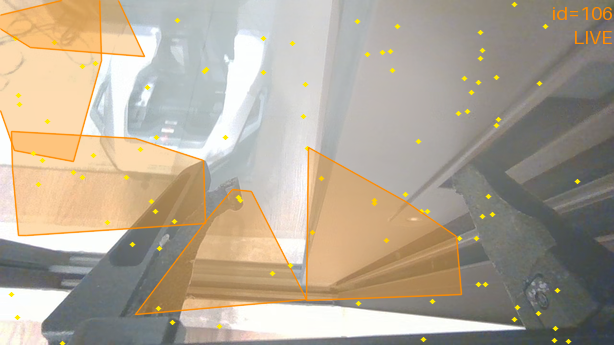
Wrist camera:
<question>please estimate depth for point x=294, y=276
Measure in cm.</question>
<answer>Roughly 102.4 cm.</answer>
